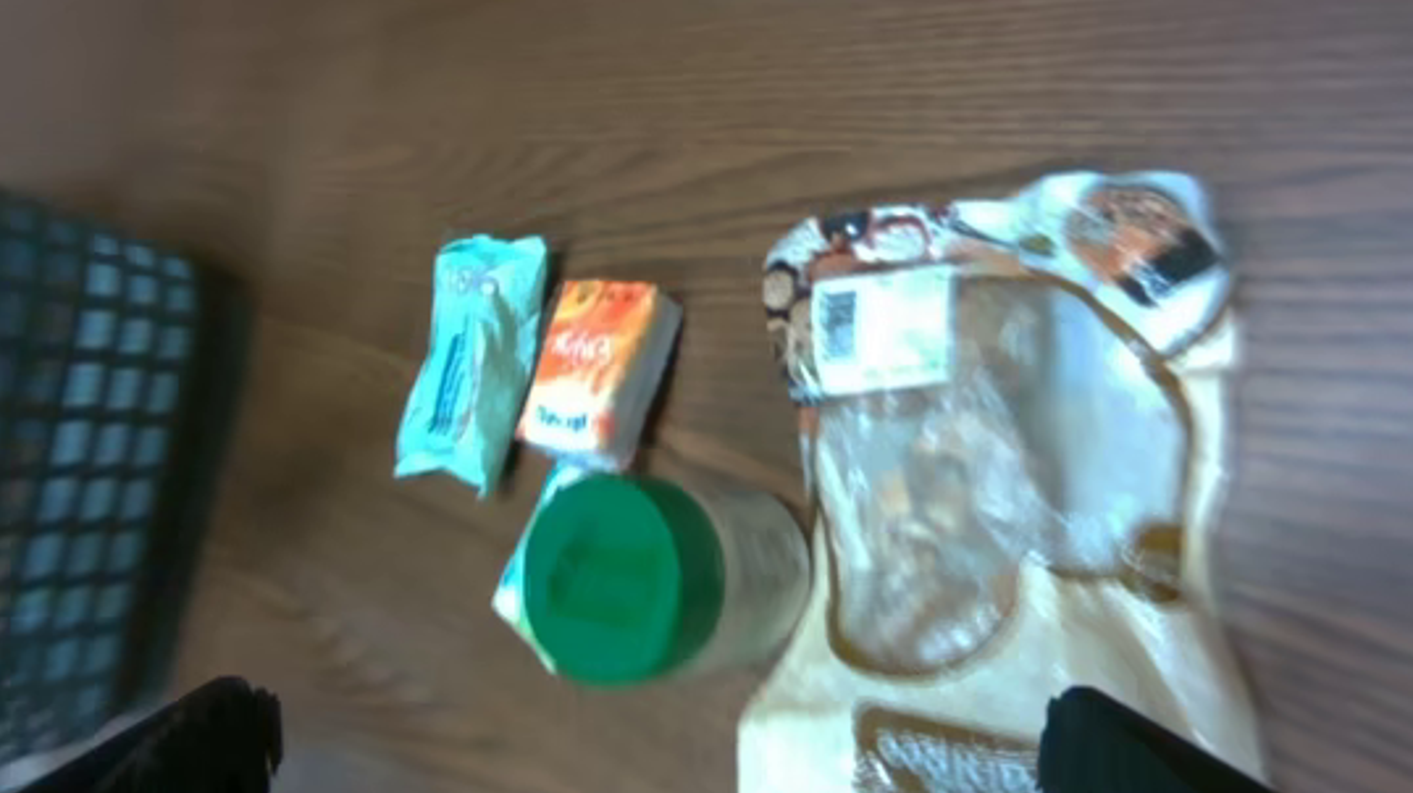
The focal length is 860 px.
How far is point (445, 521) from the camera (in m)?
0.443
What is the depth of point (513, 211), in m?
0.439
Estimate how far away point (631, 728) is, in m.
0.355
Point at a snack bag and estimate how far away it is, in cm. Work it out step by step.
Position in the image: (615, 324)
Edge pixels: (572, 461), (628, 284)
Span in pixels = sqrt((628 - 572)^2 + (461 - 284)^2) = 186 px
Actual span ≈ 7.6 cm
Distance = focal length * actual span / span in pixels = 860 * 7.6 / 186 = 35.1 cm
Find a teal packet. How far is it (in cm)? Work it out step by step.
Position in the image: (487, 277)
Edge pixels: (449, 474), (501, 244)
Span in pixels = sqrt((501 - 449)^2 + (474 - 244)^2) = 236 px
Actual span ≈ 11.4 cm
Distance = focal length * actual span / span in pixels = 860 * 11.4 / 236 = 41.5 cm
